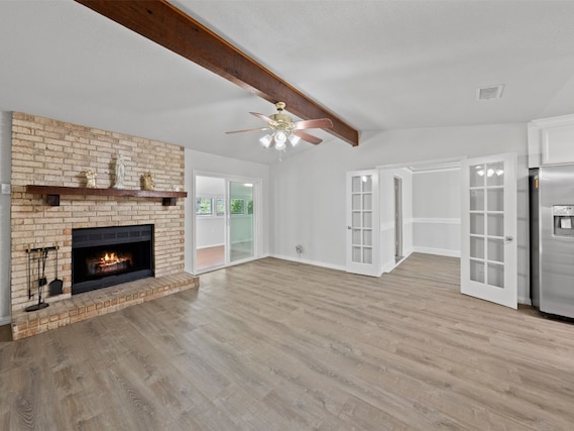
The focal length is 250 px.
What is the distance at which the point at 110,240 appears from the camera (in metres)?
3.76

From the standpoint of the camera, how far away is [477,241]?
385 centimetres

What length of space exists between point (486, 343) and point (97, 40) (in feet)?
14.8

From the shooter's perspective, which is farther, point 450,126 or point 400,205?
point 400,205

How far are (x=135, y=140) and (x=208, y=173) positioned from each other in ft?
4.71

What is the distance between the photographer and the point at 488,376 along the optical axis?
6.65 feet

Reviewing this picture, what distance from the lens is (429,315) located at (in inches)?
124

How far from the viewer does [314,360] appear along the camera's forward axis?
7.32 ft

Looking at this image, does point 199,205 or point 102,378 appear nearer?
point 102,378

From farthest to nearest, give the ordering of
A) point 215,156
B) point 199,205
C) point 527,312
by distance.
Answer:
point 199,205 > point 215,156 > point 527,312

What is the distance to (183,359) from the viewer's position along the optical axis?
88.1 inches

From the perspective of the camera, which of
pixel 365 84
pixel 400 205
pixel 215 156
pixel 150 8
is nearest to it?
pixel 150 8

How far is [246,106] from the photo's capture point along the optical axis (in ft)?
11.3

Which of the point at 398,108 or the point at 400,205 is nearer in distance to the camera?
the point at 398,108

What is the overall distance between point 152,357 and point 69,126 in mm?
3254

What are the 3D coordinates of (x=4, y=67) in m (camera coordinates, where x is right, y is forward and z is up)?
(-2.53, 2.16, 1.33)

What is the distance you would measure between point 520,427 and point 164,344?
2856mm

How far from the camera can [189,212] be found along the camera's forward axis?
15.8ft

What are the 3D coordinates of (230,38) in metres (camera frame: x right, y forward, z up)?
(-0.48, 2.08, 1.50)

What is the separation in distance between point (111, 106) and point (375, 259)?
484 centimetres

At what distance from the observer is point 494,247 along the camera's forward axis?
3659mm

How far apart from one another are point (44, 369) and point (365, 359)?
2810 millimetres

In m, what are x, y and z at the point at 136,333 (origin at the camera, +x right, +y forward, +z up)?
(-1.67, 2.69, -1.31)
